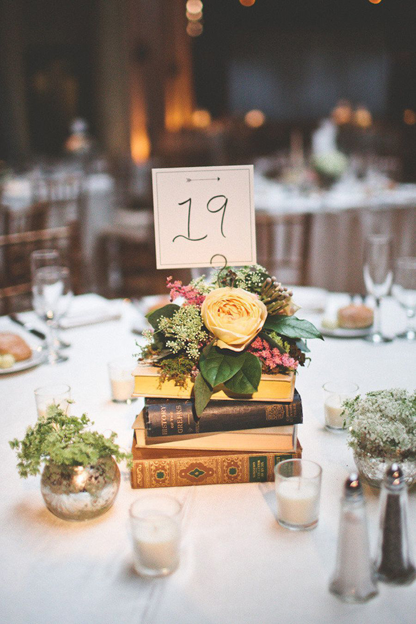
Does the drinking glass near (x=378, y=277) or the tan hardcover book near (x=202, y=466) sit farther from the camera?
drinking glass

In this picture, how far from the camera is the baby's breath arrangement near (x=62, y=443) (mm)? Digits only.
1145

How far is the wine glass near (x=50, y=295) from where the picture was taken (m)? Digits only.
1.749

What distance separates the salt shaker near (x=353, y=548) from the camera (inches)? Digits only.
39.4

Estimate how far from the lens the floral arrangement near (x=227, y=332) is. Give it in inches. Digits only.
46.1

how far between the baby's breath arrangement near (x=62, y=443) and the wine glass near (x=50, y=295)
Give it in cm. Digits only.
64.3

